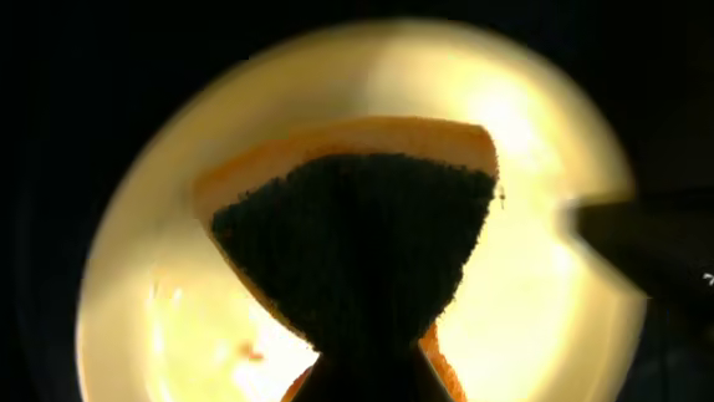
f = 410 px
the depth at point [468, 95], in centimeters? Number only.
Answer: 14.4
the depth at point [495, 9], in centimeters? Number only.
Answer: 14.3
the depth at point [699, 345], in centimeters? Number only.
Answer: 12.0
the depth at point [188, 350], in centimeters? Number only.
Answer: 13.1
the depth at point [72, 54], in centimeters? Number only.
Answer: 11.6
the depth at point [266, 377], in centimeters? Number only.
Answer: 13.8
